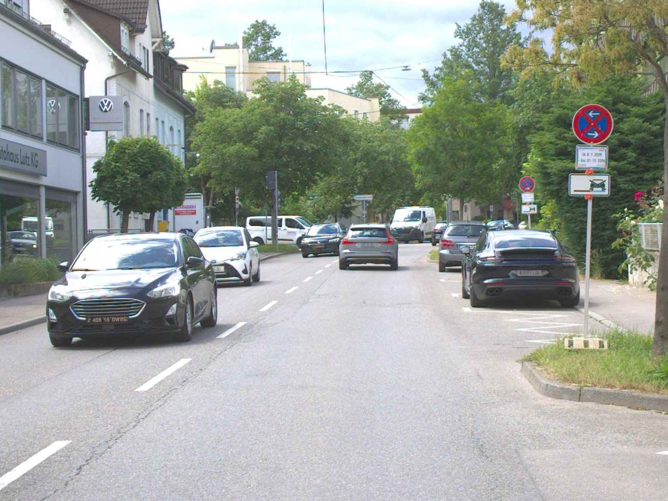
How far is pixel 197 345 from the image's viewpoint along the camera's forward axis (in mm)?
17743

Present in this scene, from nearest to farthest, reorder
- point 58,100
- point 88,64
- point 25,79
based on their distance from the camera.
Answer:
point 25,79
point 58,100
point 88,64

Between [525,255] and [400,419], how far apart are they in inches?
600

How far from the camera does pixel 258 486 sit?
8.32 m

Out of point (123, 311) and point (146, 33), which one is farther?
point (146, 33)

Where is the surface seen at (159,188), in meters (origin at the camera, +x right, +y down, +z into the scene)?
(-5.24, -1.86, 44.64)

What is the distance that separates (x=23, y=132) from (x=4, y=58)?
226 cm

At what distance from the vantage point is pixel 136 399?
1244cm

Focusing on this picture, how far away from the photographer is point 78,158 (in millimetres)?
48656

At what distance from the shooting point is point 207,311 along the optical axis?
1974 cm

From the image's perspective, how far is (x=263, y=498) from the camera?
26.3 ft

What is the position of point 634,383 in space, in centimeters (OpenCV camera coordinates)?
(248, 109, 1222)

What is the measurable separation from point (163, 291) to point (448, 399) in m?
7.05

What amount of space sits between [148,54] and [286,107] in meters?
16.8

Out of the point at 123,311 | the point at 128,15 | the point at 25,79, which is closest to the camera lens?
the point at 123,311

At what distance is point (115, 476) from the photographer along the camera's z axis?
869 centimetres

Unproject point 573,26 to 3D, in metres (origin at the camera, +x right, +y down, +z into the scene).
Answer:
(1.99, -1.84, 12.26)

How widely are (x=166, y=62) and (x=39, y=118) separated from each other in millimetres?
23473

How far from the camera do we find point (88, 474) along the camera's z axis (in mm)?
8790

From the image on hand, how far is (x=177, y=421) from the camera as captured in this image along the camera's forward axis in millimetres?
10982

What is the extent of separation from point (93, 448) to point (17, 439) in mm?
744

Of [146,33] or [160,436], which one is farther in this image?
[146,33]

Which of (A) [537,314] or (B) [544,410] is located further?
(A) [537,314]
